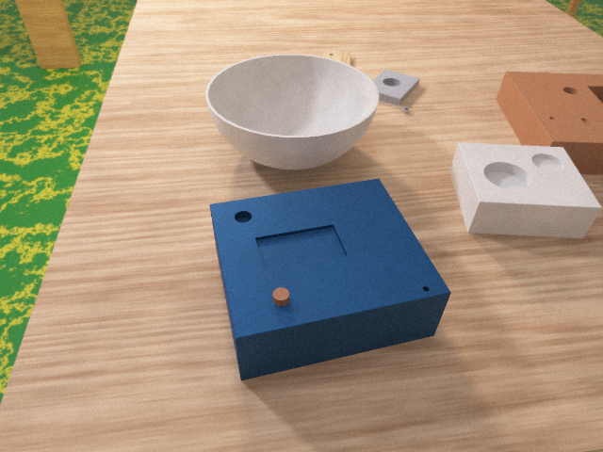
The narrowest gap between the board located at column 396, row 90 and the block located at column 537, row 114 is 0.116 m.
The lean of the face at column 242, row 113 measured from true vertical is 41 degrees.
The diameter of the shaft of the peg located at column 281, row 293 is 0.012 m.
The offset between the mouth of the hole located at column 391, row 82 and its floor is 0.010 m.
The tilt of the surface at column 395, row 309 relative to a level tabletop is 89 degrees.
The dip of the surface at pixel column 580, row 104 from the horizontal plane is 0 degrees.
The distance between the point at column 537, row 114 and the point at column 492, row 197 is 0.190 m.
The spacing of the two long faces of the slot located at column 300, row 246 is 0.038 m.
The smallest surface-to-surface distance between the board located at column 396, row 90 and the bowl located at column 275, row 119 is 0.092 m.
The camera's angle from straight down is 46 degrees.
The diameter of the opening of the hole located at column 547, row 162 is 0.033 m.
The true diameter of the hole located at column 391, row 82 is 0.028 m.
